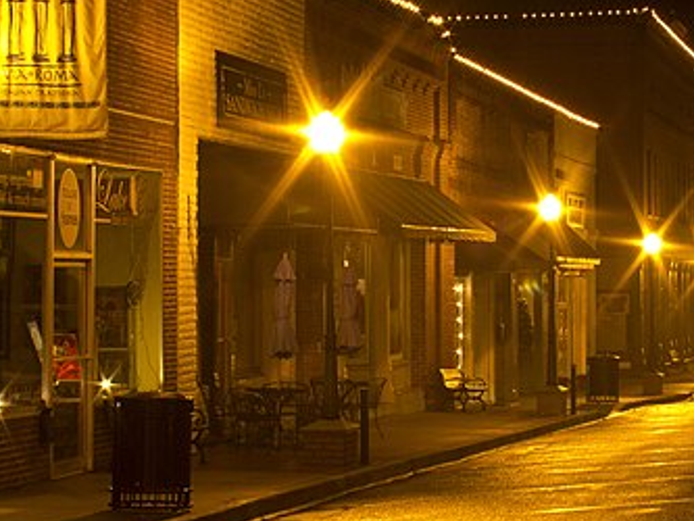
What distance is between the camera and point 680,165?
63.9 m

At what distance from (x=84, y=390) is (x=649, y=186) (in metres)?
39.9

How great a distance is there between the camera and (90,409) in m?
20.0

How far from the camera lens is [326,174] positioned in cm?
2126

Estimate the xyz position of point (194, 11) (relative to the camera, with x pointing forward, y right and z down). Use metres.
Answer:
(22.26, -1.85, -3.03)

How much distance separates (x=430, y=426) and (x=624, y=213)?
28322mm

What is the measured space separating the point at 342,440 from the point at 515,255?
50.5ft

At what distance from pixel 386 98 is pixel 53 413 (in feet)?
40.6

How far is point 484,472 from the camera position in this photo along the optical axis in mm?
21254

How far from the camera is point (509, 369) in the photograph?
37417 mm

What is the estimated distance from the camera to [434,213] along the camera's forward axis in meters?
28.8

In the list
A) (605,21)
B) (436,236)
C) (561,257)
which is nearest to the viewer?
(436,236)

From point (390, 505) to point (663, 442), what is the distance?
8629mm

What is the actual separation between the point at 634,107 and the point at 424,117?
83.4 feet

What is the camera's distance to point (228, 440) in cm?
2302

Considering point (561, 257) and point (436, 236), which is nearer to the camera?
point (436, 236)

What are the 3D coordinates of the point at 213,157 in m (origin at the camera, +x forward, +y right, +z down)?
(23.19, -1.69, -1.31)

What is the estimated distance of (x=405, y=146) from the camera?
31.1m

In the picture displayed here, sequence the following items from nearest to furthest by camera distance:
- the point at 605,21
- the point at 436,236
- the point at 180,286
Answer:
the point at 180,286 < the point at 436,236 < the point at 605,21

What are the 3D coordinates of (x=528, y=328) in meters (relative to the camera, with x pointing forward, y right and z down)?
(39.42, 3.91, 1.46)

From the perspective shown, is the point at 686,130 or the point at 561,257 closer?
the point at 561,257

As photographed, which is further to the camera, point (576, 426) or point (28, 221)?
point (576, 426)

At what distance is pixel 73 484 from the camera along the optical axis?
1859 centimetres
